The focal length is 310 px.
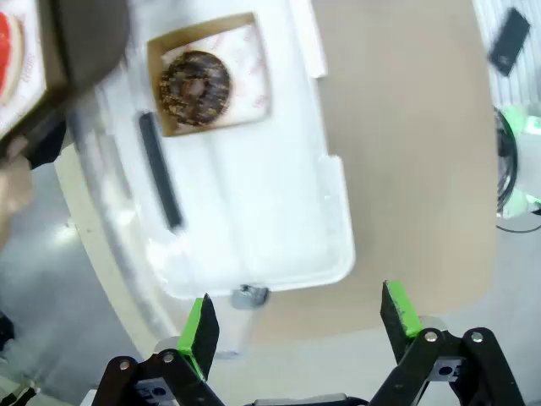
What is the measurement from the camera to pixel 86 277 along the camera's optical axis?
1.650 meters

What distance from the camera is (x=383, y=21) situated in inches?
12.56

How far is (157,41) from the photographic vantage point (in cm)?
32.6

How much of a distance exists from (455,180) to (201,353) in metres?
0.407

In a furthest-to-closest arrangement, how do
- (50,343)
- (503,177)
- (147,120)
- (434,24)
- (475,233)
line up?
(50,343)
(503,177)
(475,233)
(434,24)
(147,120)

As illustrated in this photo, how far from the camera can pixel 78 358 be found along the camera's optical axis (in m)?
2.013

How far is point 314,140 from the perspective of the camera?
371 millimetres

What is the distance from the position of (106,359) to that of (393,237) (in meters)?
2.383

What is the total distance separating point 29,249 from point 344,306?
2.170 meters

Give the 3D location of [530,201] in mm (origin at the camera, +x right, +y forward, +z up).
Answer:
(563, 487, 12)

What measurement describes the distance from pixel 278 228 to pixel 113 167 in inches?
10.34

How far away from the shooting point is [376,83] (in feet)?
1.144

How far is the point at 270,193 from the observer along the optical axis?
405 mm

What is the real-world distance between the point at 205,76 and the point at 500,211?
23.65 inches

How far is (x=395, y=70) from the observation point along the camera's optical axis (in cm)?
34.0

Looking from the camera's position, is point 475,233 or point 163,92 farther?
point 475,233

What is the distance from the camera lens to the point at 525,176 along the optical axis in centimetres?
43.9

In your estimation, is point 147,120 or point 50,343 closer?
point 147,120

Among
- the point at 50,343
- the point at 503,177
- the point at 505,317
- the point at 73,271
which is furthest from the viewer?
the point at 50,343

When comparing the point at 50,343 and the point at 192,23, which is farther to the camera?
the point at 50,343

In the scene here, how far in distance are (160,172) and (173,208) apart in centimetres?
2.8

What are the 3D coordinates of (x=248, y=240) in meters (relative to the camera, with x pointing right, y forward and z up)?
(-0.031, 0.433, -0.048)

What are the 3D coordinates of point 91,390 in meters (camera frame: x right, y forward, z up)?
(-1.676, 2.166, -1.726)
